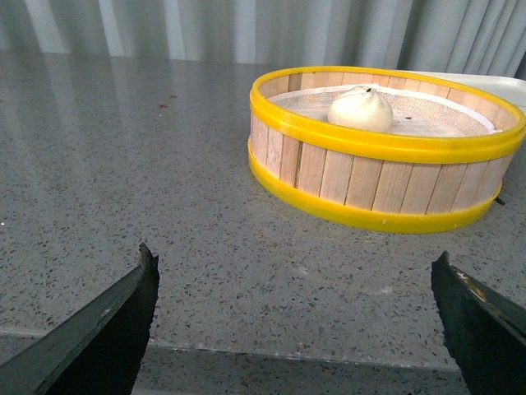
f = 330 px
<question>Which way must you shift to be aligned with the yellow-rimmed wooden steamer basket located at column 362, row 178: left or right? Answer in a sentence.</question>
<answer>From the hand's current position, the yellow-rimmed wooden steamer basket located at column 362, row 178 is to the right.</answer>
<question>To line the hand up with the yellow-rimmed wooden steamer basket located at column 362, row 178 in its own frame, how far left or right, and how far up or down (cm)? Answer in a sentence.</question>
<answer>The in-plane displacement from the gripper axis to the yellow-rimmed wooden steamer basket located at column 362, row 178 amounts to 5.4 cm to the right and 2.1 cm down.</answer>
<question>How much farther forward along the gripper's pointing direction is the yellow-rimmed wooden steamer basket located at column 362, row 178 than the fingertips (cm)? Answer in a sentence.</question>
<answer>Counting only the direction the gripper points, the yellow-rimmed wooden steamer basket located at column 362, row 178 is ahead of the jaw tips by 10.8 cm.</answer>
